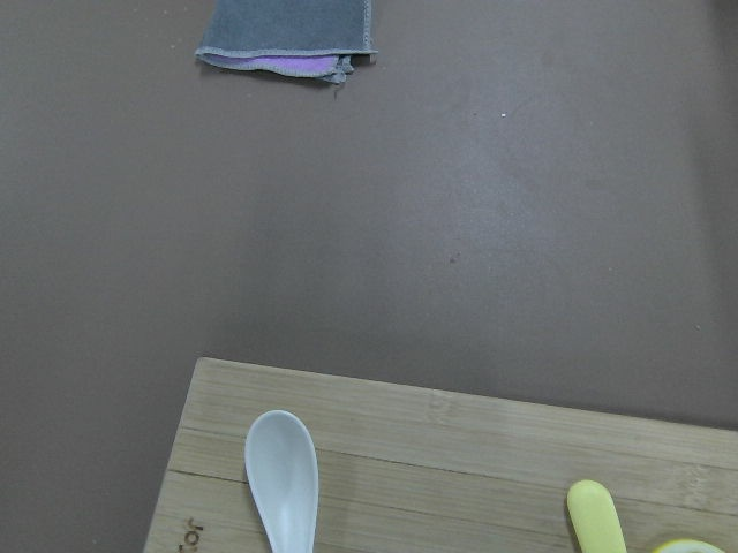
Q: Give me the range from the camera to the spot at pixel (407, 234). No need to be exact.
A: The range from the camera to the spot at pixel (407, 234) is 14 in.
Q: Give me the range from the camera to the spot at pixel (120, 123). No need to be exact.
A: The range from the camera to the spot at pixel (120, 123) is 16 in.
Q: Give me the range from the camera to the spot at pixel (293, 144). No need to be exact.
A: The range from the camera to the spot at pixel (293, 144) is 15 in.
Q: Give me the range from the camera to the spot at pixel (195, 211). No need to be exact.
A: The range from the camera to the spot at pixel (195, 211) is 15 in.
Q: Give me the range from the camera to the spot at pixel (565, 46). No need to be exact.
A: The range from the camera to the spot at pixel (565, 46) is 16 in.
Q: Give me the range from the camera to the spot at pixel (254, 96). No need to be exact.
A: The range from the camera to the spot at pixel (254, 96) is 16 in.
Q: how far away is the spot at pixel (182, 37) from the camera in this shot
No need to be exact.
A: The range from the camera to the spot at pixel (182, 37) is 17 in.
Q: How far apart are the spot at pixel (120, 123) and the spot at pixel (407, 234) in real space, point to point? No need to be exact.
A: The real-world distance between the spot at pixel (120, 123) and the spot at pixel (407, 234) is approximately 9 in.
